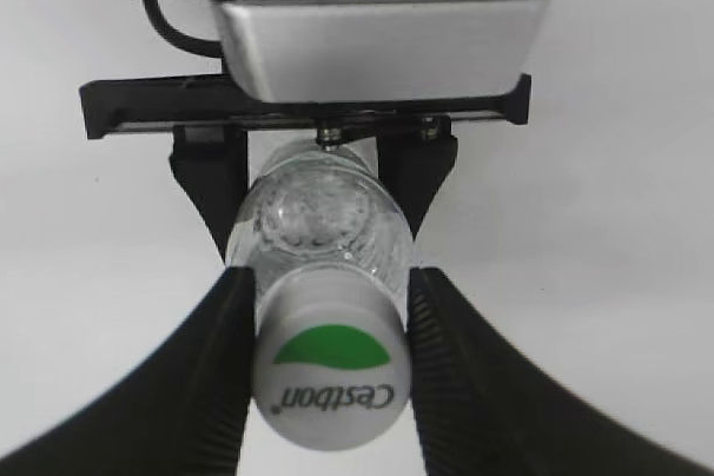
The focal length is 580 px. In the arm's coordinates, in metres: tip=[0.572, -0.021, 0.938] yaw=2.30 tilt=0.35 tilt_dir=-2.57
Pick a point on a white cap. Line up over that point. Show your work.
White cap: pixel (332, 384)
Spot straight below the gripper: (334, 312)
Gap right in the picture: about -0.002 m
Gap up in the picture: about -0.006 m
Picture right, in the arm's axes = (cos(yaw), sin(yaw)) = (cos(2.30), sin(2.30)) = (-0.666, 0.746)
Picture up, in the arm's axes = (-sin(yaw), cos(yaw)) = (-0.746, -0.666)
Move = gap right * picture right + gap up * picture up = -0.002 * (-0.666, 0.746) + (-0.006) * (-0.746, -0.666) = (0.006, 0.003) m
New position = tip + move = (0.572, -0.021) + (0.006, 0.003) = (0.578, -0.018) m
Distance to move = sqrt(0.006^2 + 0.003^2) = 0.007 m
Lined up to begin with (within 0.02 m)? 0.007 < 0.02, so yes
